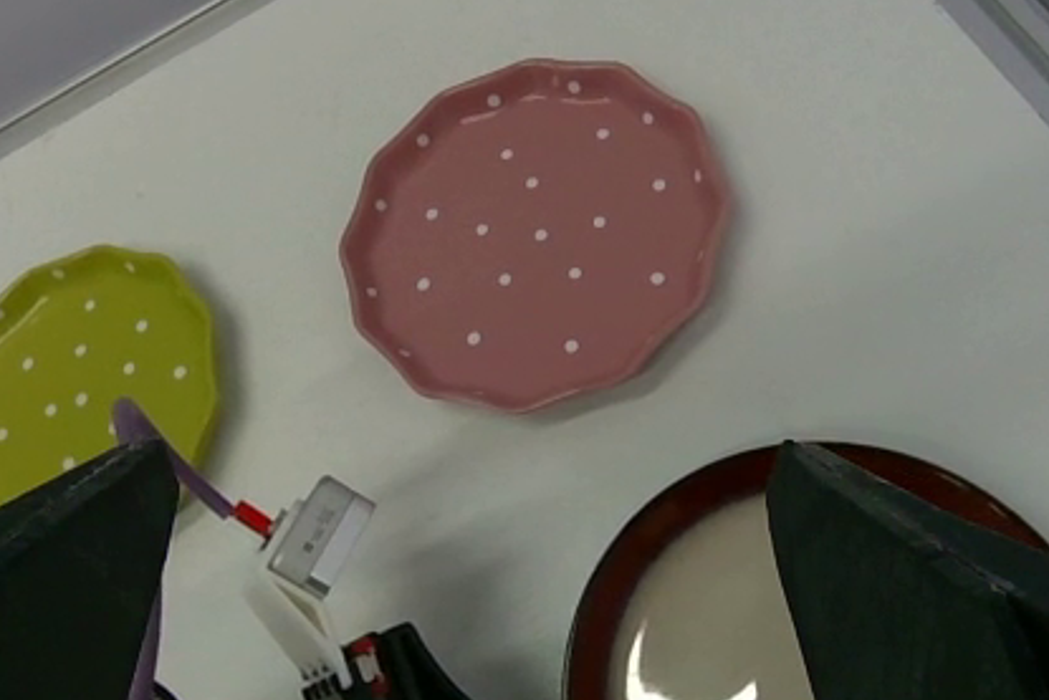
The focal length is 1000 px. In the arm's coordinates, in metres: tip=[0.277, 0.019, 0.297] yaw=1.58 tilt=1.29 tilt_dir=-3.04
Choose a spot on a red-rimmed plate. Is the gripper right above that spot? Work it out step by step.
Red-rimmed plate: at (701, 660)
Spot straight below the gripper: (703, 654)
Error right in the image ~ 0.000 m
Error up in the image ~ -0.002 m
Image right, in the arm's axes = (cos(yaw), sin(yaw)) = (cos(1.58), sin(1.58)) = (-0.009, 1.000)
Image up, in the arm's axes = (-sin(yaw), cos(yaw)) = (-1.000, -0.009)
Move = error right * image right + error up * image up = 0.000 * (-0.009, 1.000) + (-0.002) * (-1.000, -0.009) = (0.002, 0.000) m
Target = tip + move = (0.277, 0.019) + (0.002, 0.000) = (0.279, 0.019) m
Distance to move = sqrt(0.002**2 + 0.000**2) = 0.002 m
Lined up (within 0.02 m)? 0.002 < 0.02, so yes
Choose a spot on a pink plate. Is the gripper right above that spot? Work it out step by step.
Pink plate: at (537, 228)
Spot straight below the gripper: (703, 654)
Error right in the image ~ -0.062 m
Error up in the image ~ 0.208 m
Image right, in the arm's axes = (cos(yaw), sin(yaw)) = (cos(1.58), sin(1.58)) = (-0.009, 1.000)
Image up, in the arm's axes = (-sin(yaw), cos(yaw)) = (-1.000, -0.009)
Move = error right * image right + error up * image up = -0.062 * (-0.009, 1.000) + 0.208 * (-1.000, -0.009) = (-0.207, -0.064) m
Target = tip + move = (0.277, 0.019) + (-0.207, -0.064) = (0.070, -0.045) m
Distance to move = sqrt((-0.207)**2 + (-0.064)**2) = 0.217 m
Lined up (within 0.02 m)? 0.217 >= 0.02, so no
